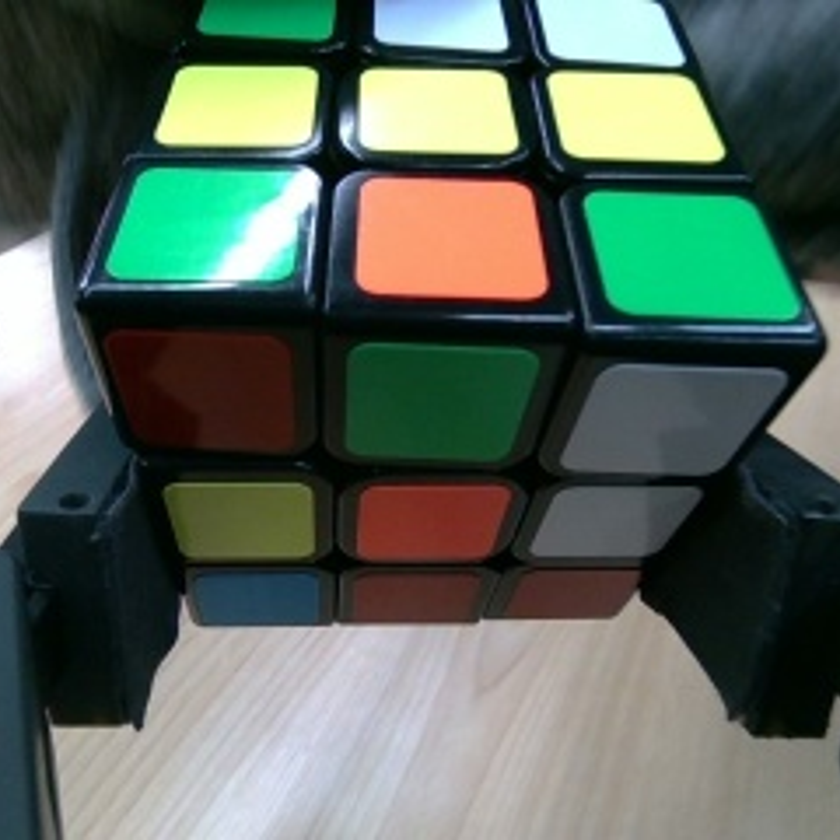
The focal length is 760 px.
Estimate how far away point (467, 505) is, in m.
0.07
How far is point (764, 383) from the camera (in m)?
0.06
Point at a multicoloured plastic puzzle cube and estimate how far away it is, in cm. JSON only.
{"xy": [449, 323], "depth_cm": 5.3}
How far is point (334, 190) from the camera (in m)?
0.06
